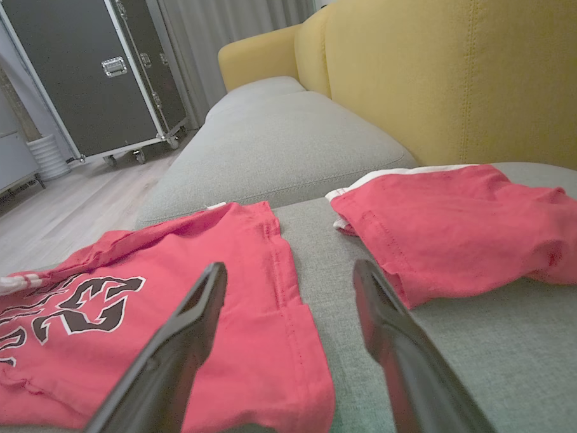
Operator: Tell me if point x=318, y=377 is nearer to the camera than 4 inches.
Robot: Nope.
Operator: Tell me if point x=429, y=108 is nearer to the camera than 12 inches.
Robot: Nope.
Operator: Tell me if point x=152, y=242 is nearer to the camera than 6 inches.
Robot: Nope.
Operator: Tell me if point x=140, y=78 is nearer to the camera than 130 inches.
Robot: Yep.
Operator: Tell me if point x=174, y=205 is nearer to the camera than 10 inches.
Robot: Nope.
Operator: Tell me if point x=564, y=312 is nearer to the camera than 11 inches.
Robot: Yep.
